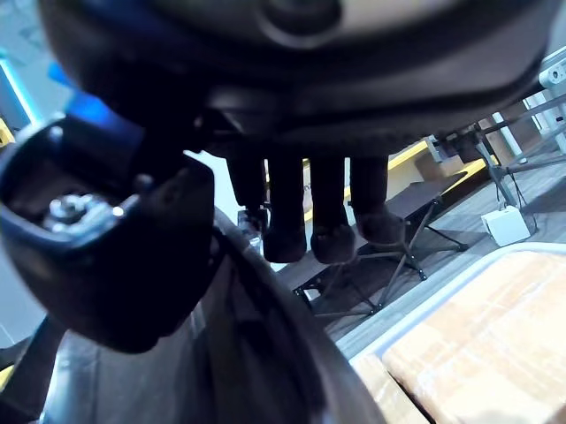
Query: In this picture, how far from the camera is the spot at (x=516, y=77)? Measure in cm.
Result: ~5.4 cm
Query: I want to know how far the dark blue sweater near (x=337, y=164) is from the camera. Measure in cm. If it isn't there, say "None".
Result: None
